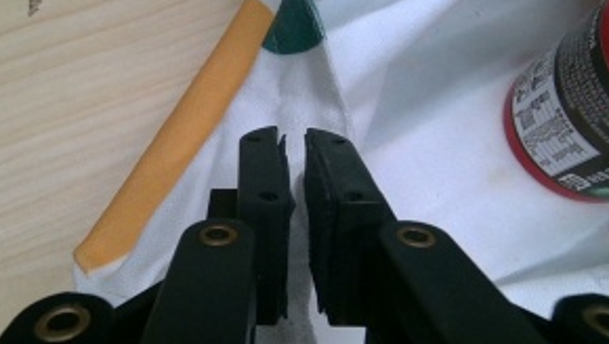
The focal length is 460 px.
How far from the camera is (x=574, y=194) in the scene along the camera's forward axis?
0.607ft

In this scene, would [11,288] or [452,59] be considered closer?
[11,288]

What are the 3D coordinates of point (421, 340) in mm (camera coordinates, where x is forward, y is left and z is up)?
(63, -16, -23)

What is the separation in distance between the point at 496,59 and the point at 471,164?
0.052m

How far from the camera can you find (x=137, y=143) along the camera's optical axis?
0.599 ft

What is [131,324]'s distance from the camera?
0.065 metres

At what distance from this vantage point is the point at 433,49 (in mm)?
207

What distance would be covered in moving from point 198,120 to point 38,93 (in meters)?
0.074

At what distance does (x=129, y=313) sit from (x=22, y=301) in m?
0.126

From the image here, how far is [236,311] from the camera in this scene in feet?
0.197

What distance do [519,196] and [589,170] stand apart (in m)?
0.028

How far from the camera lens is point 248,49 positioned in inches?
6.97

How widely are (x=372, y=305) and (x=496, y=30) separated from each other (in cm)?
17.3

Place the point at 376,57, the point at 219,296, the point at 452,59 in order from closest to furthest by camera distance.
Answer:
1. the point at 219,296
2. the point at 376,57
3. the point at 452,59

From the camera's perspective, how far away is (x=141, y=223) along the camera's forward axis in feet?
0.551

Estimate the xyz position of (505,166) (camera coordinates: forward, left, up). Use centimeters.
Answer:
(19.3, -8.1, 0.2)

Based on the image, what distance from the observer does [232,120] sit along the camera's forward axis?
17.4 cm

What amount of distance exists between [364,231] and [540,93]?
121 mm

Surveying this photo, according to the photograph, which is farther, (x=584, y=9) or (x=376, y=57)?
(x=584, y=9)

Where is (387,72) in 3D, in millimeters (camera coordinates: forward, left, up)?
(202, -35, 43)

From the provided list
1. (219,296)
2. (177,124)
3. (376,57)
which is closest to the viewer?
(219,296)

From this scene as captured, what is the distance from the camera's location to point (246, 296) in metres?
0.063

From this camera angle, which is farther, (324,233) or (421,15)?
(421,15)
